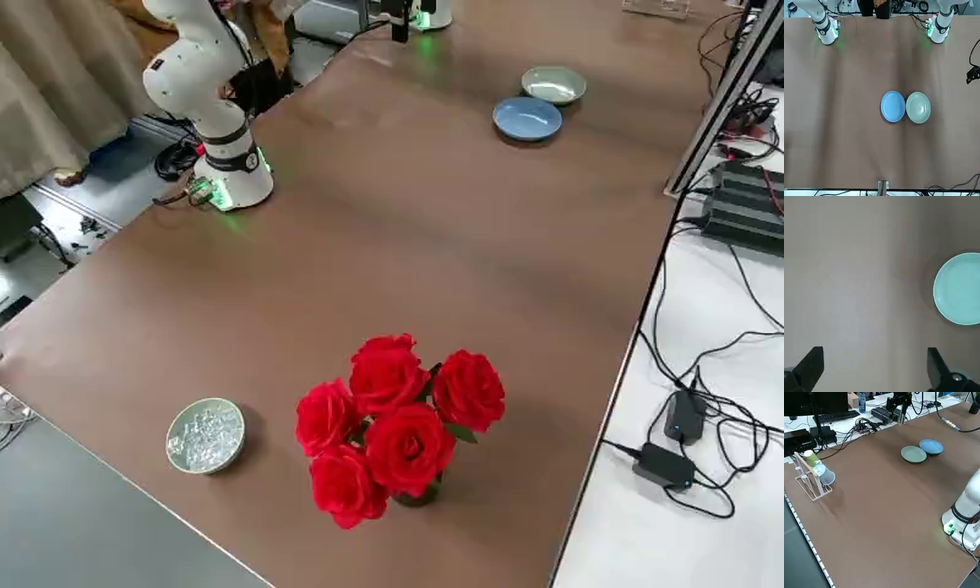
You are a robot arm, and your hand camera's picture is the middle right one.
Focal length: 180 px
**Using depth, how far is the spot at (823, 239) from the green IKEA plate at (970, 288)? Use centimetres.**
42.7 centimetres

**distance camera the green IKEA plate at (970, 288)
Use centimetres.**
50.4 centimetres

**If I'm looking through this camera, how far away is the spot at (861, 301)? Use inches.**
20.5 inches

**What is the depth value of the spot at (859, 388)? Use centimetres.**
55.9 centimetres

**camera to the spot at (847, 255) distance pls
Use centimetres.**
50.3 centimetres

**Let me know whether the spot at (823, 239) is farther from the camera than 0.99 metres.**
no

